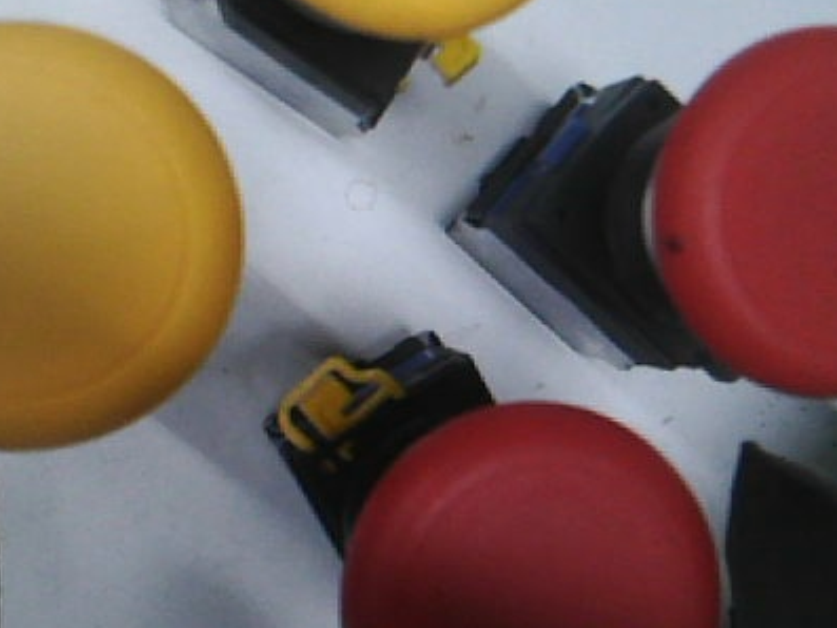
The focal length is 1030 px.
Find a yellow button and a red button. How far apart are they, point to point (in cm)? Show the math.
Yellow button: pixel (20, 220), depth ≈ 9.0 cm
Red button: pixel (532, 593), depth ≈ 9.9 cm
Difference in the image plane ≈ 5.8 cm
Depth difference = 9.9 - 9.0 = 0.9 cm
Total distance = √(difference in the image plane² + depth difference²) = √(5.8² + 0.9²) = 5.9 cm
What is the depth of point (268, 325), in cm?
17.0
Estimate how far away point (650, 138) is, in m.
0.124
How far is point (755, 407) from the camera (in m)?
0.187
